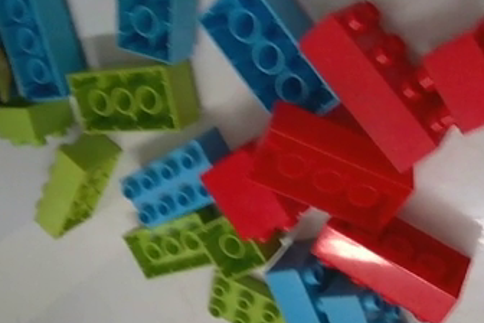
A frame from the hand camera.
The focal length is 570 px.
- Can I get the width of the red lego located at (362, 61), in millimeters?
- Approximately 30 mm.
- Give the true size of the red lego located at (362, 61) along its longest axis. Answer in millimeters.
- Approximately 61 mm.
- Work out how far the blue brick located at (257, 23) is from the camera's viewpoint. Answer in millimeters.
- Approximately 227 mm.
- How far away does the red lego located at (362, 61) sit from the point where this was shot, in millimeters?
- Approximately 205 mm.
